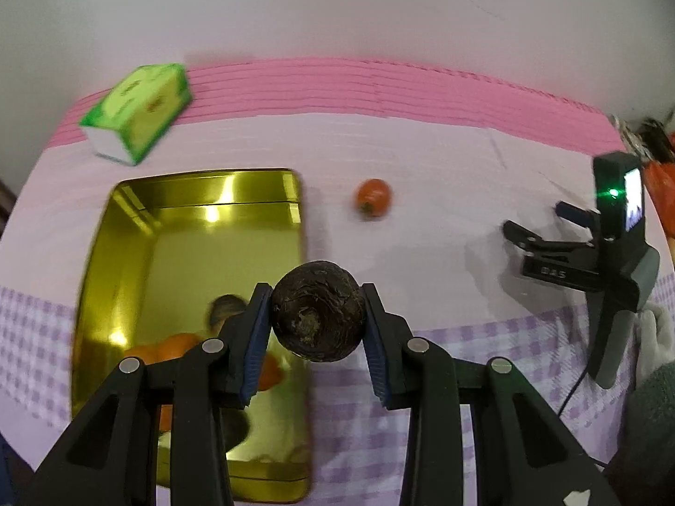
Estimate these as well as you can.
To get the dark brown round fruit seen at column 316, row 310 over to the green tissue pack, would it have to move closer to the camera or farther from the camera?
farther
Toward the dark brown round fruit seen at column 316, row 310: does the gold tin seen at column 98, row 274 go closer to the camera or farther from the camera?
closer
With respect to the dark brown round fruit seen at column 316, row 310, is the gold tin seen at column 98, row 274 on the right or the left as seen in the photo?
left
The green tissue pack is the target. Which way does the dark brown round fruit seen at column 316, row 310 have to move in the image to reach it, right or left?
left
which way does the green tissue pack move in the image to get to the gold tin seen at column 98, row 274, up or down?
down
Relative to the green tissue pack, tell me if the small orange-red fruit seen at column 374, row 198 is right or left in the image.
right
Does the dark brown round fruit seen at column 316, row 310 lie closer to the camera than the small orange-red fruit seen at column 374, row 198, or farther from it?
closer
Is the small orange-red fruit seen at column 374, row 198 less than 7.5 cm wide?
yes
